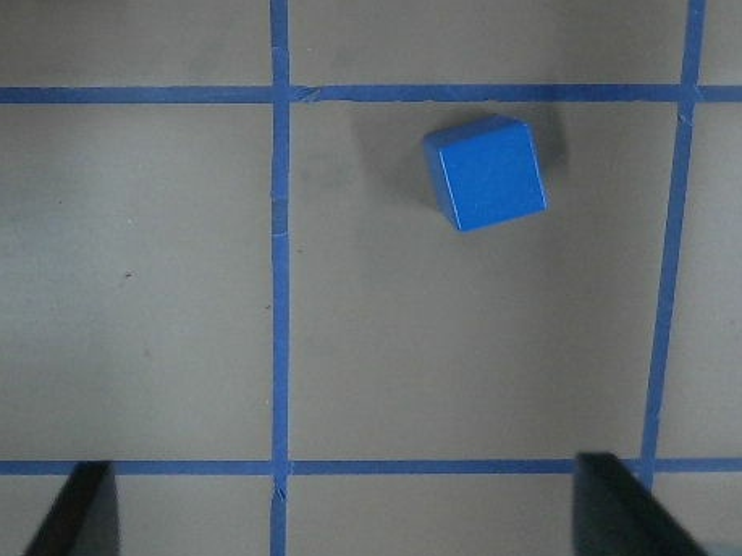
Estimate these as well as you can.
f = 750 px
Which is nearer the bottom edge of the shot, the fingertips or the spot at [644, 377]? The fingertips.
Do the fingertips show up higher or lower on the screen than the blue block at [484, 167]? Lower.
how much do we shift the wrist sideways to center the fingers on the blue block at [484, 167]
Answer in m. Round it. 0.09 m right.
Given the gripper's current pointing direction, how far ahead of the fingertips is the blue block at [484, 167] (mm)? 242 mm.
